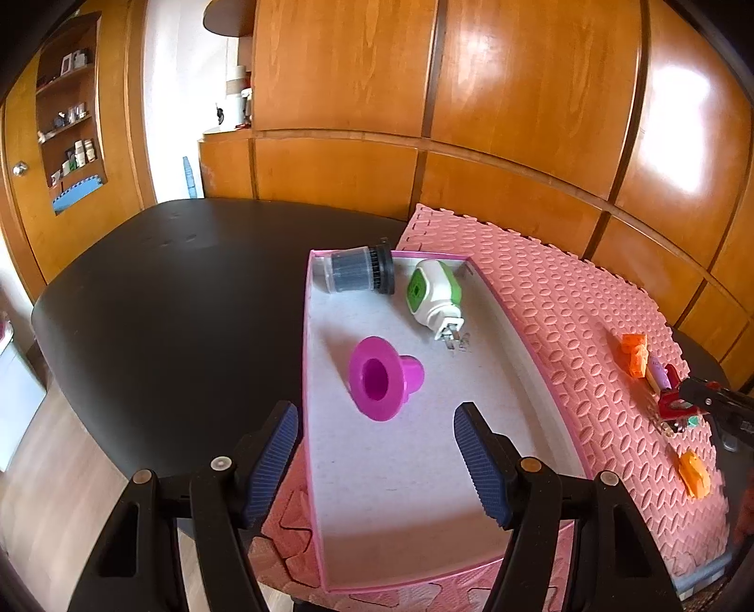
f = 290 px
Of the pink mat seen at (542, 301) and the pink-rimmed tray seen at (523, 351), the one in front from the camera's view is the pink-rimmed tray.
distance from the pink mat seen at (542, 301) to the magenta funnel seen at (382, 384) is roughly twenty-seven centimetres
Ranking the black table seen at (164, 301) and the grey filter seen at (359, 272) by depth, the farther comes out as the black table.
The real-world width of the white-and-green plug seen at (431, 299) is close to five centimetres.
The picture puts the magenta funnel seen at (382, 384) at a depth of nineteen centimetres.
